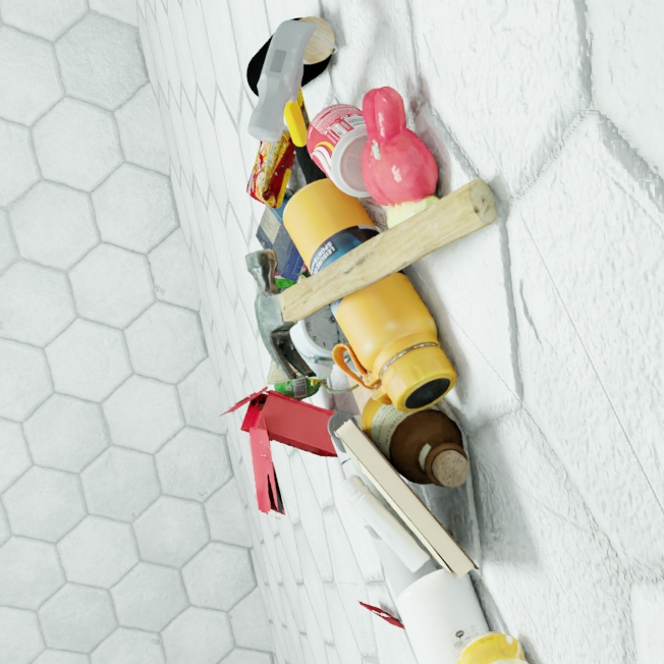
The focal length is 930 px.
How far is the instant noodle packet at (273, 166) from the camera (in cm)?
120.6
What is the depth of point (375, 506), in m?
0.992
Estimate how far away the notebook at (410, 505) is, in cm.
84.9
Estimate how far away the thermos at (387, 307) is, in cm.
85.9
